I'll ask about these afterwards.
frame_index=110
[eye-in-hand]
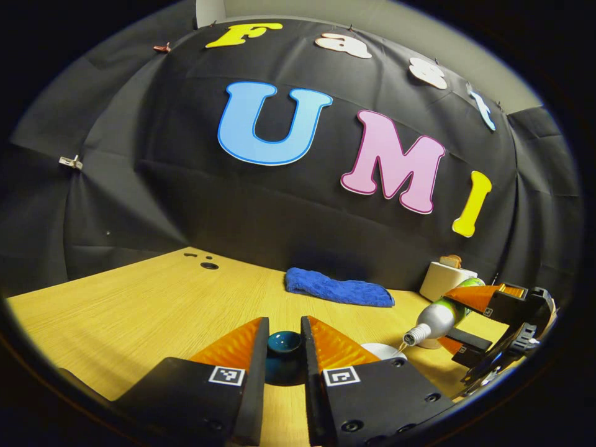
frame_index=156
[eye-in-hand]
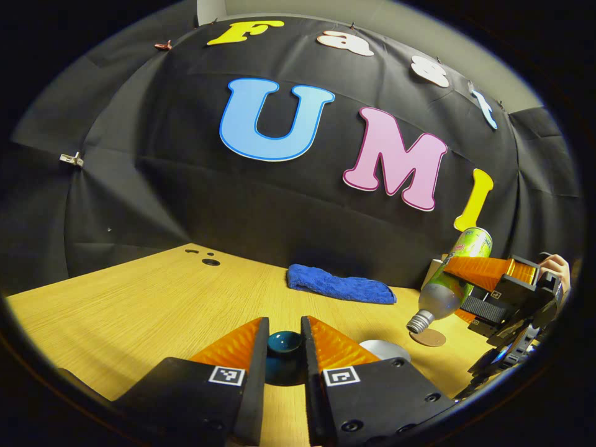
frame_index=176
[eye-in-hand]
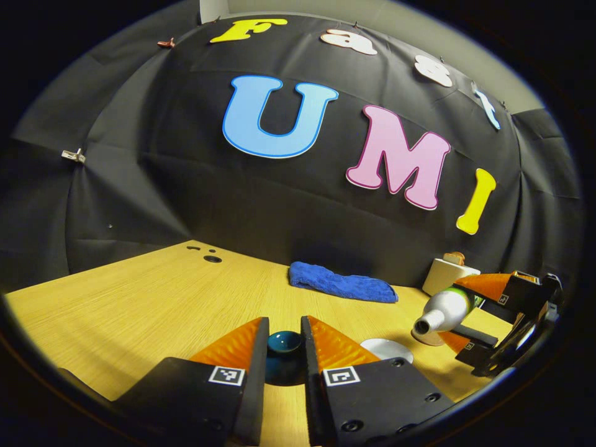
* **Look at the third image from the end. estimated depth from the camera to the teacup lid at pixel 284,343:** 10.9cm.
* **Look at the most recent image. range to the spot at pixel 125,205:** 47.6cm.
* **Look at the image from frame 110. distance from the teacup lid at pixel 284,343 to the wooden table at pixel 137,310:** 25.6cm.
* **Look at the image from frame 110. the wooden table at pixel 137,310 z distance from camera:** 19.8cm.
